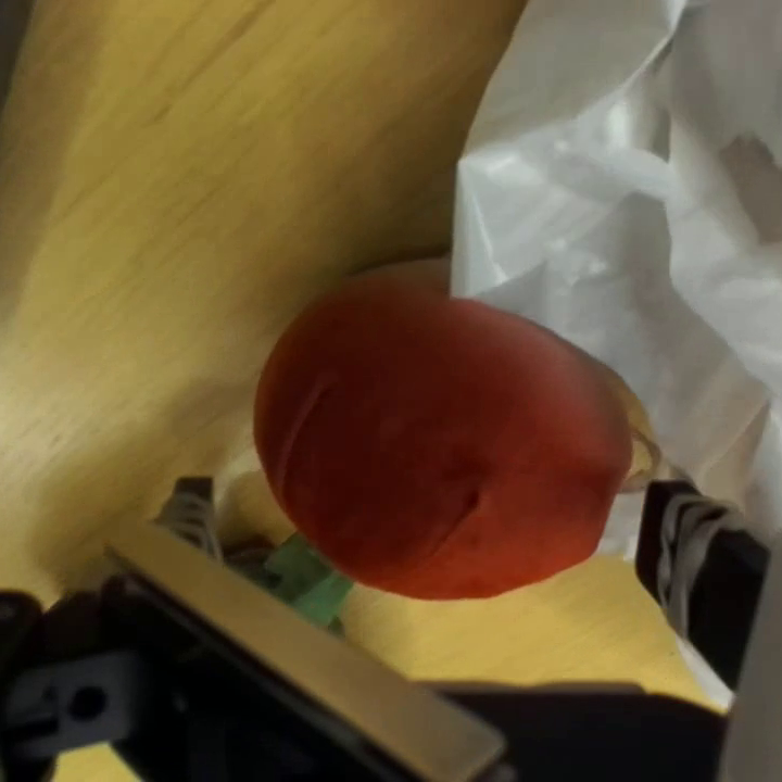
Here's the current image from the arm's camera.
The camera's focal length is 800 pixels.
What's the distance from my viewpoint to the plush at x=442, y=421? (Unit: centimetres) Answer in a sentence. From where the picture was taken, the plush at x=442, y=421 is about 15.6 cm away.
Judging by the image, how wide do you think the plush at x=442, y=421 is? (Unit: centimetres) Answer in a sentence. The span of the plush at x=442, y=421 from edge to edge is 7.9 cm.
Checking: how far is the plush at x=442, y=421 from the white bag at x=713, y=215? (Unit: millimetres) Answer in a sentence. Going straight from the plush at x=442, y=421 to the white bag at x=713, y=215 covers 60 mm.
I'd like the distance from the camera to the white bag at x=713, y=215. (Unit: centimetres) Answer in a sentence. In this image, the depth of the white bag at x=713, y=215 is roughly 14.1 cm.
